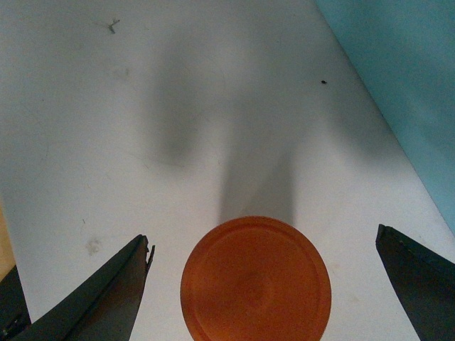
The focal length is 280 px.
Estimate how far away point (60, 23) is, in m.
0.20
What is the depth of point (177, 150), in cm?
17.6
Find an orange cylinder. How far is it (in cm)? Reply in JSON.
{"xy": [257, 281], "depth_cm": 8.4}
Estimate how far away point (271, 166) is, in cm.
17.1
